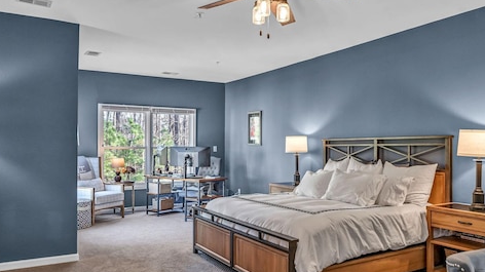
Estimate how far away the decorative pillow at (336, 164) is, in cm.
552.3
